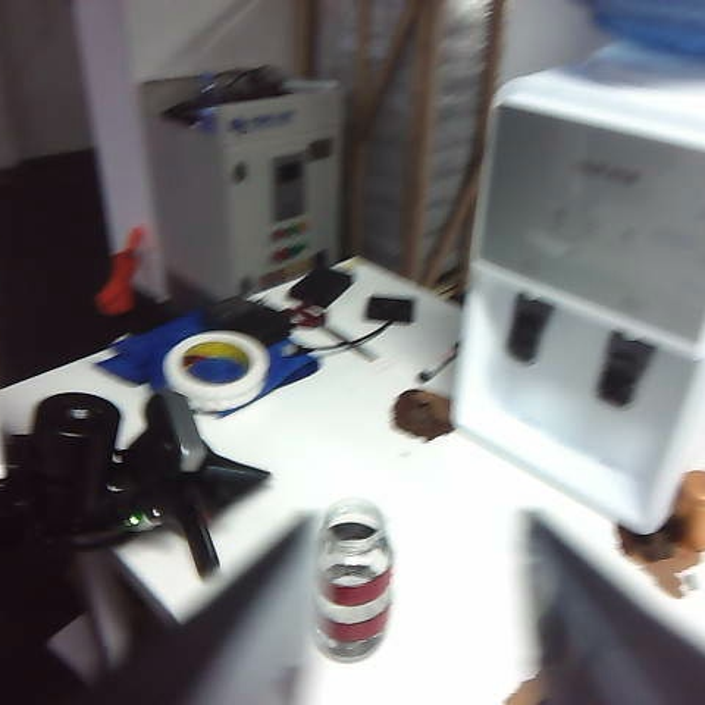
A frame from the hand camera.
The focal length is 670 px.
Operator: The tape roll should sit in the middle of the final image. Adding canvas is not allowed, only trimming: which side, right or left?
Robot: right
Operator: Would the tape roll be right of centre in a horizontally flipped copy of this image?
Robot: yes
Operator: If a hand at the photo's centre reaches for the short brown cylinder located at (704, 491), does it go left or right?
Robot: right
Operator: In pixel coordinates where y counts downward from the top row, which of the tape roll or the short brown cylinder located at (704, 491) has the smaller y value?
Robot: the tape roll
